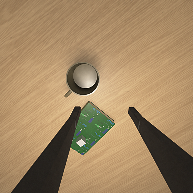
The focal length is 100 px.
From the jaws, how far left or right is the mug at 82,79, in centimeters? Roughly 5.9 cm left for the mug at 82,79.
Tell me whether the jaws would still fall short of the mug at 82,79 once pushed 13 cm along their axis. Yep.
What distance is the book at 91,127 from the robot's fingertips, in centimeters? It measures 23.0 cm.
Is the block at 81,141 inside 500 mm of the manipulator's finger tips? Yep.
